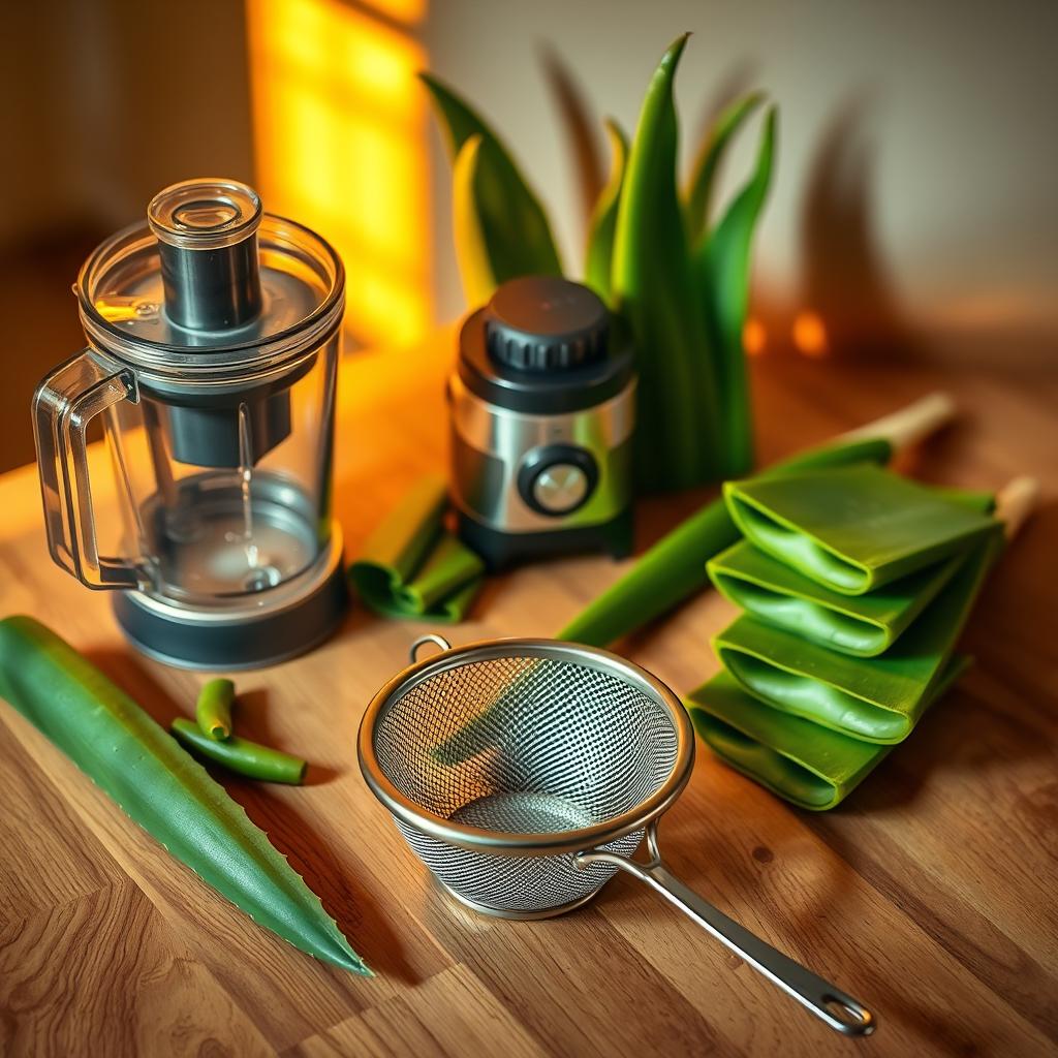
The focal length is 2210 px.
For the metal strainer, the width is 13.3 cm.
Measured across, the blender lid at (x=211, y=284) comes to 12.9 cm.
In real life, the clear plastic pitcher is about 24.2 cm long.
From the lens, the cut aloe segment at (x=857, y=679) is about 106.2 cm away.
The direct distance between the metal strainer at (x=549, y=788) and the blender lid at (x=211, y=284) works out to 28.8 cm.
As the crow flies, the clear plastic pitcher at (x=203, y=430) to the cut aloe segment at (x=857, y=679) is 33.8 cm.
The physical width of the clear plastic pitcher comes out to 14.7 cm.
